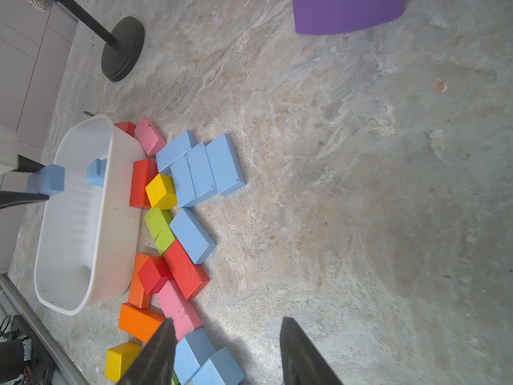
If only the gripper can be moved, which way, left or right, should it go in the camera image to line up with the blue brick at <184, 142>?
left
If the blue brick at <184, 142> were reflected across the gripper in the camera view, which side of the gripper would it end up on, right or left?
right
